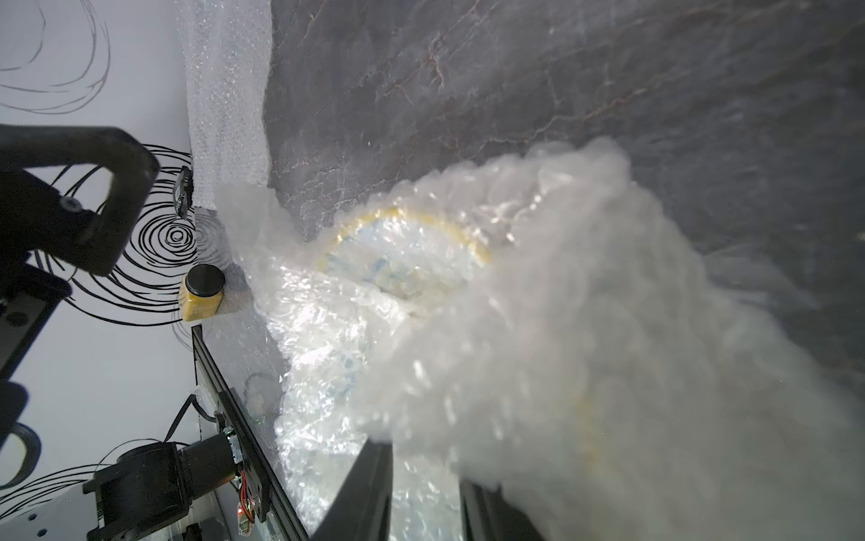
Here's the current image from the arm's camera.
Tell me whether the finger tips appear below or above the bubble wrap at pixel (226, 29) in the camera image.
below
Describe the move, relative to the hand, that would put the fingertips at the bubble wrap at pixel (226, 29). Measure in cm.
left: 20.0 / up: 15.4 / forward: 30.5
